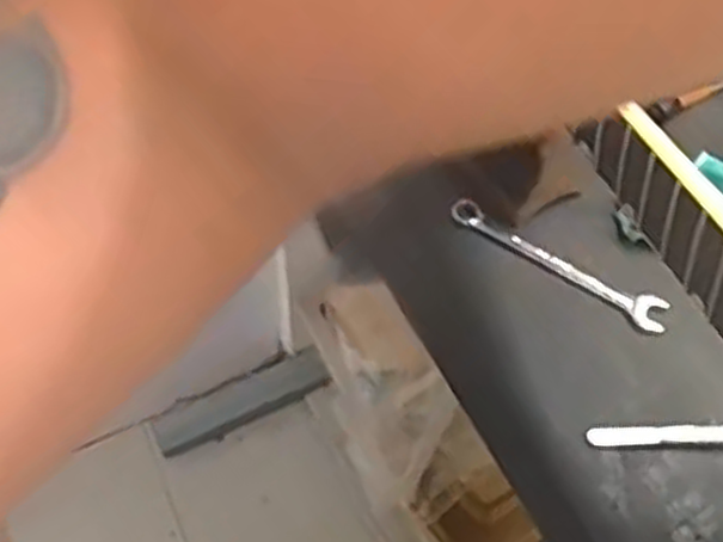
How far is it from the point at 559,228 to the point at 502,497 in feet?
1.748

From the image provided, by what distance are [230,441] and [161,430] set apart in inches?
3.62

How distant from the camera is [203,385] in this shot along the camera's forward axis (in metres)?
1.329

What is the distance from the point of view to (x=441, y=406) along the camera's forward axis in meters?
0.940

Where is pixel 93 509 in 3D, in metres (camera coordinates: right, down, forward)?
(-0.333, 0.296, 1.217)

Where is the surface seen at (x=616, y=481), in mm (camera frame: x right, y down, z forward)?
(133, 109, 494)

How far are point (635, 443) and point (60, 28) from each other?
382mm

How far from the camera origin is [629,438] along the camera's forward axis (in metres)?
0.502

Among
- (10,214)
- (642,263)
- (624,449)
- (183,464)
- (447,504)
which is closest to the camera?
(10,214)

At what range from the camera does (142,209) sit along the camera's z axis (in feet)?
0.728

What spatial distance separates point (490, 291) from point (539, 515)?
0.124 metres

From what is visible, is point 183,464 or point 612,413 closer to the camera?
point 612,413

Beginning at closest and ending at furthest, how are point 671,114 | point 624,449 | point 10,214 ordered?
point 10,214, point 624,449, point 671,114

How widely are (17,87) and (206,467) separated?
3.620ft

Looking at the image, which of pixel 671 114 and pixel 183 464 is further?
pixel 183 464

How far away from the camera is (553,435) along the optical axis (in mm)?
507

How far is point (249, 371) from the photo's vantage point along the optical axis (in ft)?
4.372

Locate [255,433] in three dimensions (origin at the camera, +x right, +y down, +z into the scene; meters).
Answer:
(-0.144, 0.221, 1.309)

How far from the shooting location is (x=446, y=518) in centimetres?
97.0

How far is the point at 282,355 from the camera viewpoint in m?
1.331

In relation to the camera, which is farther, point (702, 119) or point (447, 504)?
point (447, 504)

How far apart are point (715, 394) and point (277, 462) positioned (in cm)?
83.3

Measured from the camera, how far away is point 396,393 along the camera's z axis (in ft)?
3.269
